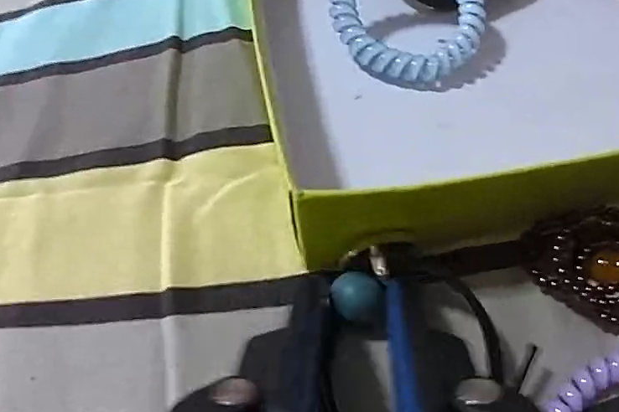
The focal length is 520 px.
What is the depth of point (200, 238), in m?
0.139
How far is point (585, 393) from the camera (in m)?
0.108
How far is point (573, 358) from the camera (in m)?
0.119
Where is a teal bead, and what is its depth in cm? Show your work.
Position in the image: (358, 295)
Opposite edges: (357, 271), (357, 324)
Apparent span = 324 - 271 = 53 px
True span ≈ 1.3 cm
Depth = focal length * true span / apparent span = 520 * 1.3 / 53 = 12.8 cm
